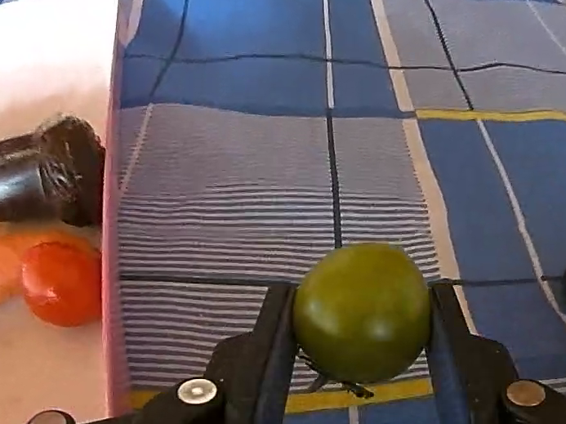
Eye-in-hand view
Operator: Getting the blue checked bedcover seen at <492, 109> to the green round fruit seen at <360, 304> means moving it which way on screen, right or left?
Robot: left
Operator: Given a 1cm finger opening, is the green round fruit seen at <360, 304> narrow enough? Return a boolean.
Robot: False
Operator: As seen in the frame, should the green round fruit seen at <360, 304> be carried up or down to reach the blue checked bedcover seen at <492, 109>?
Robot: up
